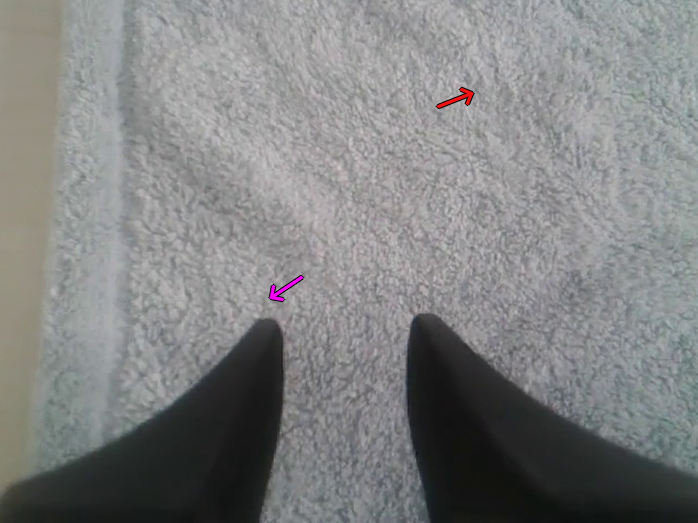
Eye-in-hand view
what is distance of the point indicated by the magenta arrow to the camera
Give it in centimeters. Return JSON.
{"answer_cm": 16.3}
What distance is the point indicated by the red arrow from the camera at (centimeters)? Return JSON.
{"answer_cm": 19.5}
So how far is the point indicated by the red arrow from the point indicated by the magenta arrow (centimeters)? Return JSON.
{"answer_cm": 10.4}
